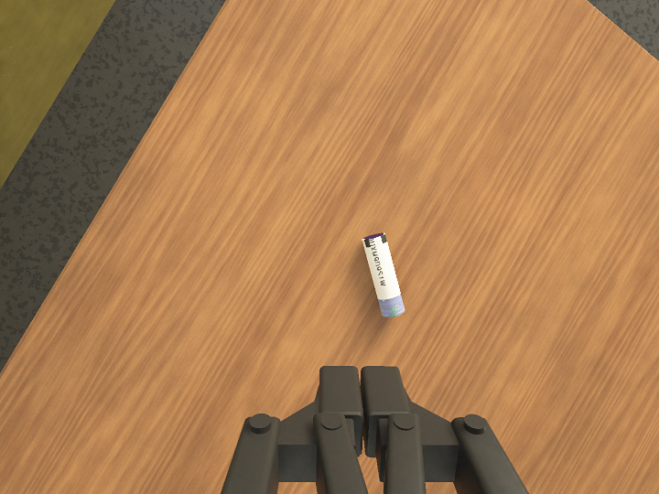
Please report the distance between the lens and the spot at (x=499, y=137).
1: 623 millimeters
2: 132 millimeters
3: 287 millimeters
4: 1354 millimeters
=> 3
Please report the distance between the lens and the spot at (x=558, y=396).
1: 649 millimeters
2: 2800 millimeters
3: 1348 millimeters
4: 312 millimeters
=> 4
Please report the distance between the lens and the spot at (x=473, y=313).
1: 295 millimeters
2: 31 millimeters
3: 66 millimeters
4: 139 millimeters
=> 1
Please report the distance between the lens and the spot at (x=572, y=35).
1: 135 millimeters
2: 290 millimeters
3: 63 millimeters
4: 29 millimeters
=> 2
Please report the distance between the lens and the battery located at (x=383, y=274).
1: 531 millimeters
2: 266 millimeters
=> 2
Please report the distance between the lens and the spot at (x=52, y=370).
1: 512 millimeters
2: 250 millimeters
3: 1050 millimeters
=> 2
